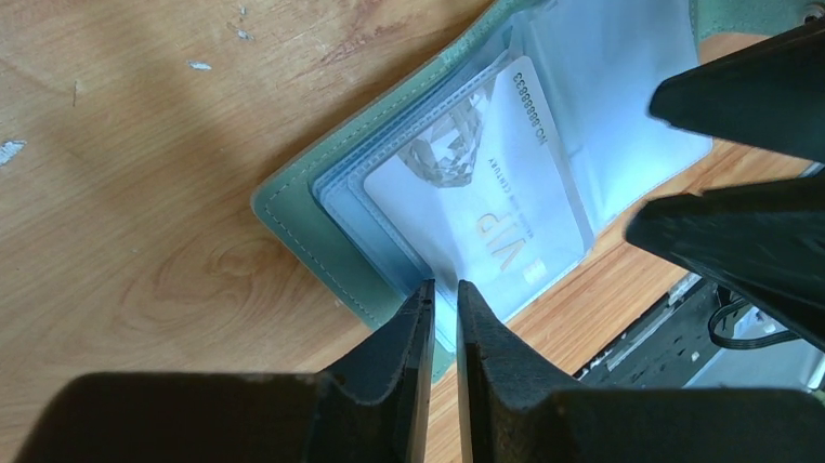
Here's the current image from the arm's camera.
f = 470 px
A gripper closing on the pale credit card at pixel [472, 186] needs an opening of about 5 cm.
